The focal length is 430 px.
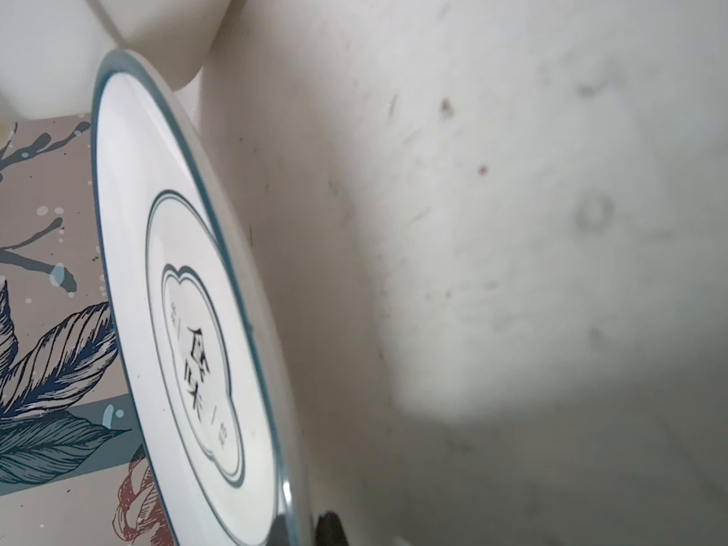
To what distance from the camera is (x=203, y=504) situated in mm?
162

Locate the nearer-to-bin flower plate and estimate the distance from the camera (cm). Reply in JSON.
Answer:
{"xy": [200, 342], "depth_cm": 13.4}

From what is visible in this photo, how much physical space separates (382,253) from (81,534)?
2.081ft

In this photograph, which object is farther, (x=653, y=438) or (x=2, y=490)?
(x=2, y=490)

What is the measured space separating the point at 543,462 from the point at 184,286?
116mm

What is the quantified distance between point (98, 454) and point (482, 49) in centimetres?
64.0

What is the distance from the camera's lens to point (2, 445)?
47.0 cm

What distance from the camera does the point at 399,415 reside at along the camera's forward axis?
0.261ft

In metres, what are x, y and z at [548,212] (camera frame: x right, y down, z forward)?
(0.019, -0.006, 0.049)

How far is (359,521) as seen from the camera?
100 mm

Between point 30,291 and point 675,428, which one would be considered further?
point 30,291

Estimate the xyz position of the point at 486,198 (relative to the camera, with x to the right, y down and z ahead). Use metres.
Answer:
(0.014, -0.008, 0.055)

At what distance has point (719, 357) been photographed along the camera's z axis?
0.038 m

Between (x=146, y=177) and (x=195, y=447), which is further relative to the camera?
(x=195, y=447)

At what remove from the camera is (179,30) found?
0.375 ft

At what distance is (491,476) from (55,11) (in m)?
0.119

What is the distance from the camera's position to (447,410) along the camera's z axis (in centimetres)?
6.8

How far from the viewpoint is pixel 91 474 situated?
1.666ft
